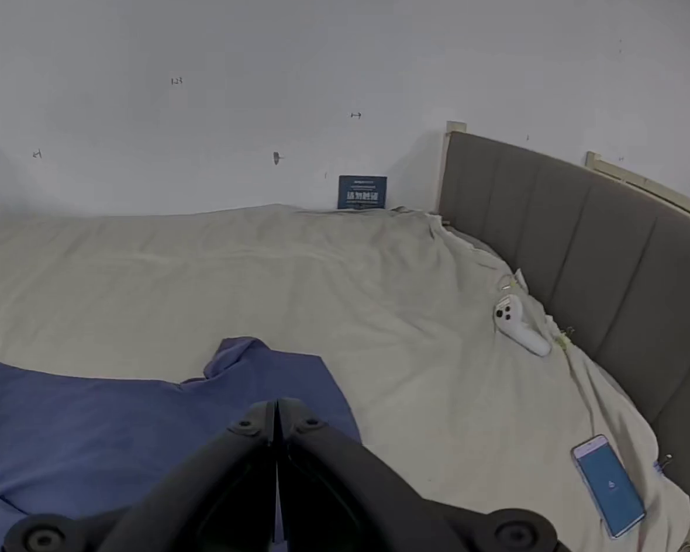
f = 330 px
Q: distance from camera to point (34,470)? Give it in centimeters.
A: 22.9
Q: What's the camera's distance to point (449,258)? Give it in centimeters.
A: 78.8
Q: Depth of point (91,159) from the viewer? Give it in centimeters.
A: 91.5
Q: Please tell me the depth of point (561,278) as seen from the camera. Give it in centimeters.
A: 56.7
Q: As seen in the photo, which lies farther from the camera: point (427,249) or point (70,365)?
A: point (427,249)
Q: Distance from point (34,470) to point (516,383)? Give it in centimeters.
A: 66.7
